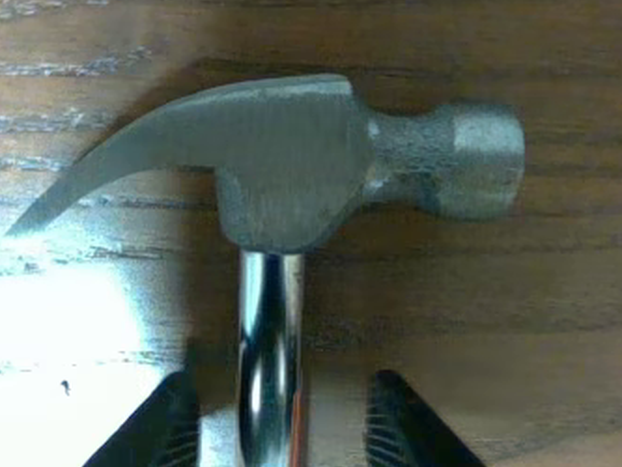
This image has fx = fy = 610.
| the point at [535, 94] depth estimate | 9 cm |
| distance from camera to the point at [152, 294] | 10 cm |
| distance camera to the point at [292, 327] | 9 cm |
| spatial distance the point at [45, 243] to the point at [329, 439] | 6 cm |
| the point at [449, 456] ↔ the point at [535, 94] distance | 5 cm |
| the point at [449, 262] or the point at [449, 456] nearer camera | the point at [449, 456] |
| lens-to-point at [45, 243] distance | 9 cm |
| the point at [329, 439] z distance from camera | 11 cm |
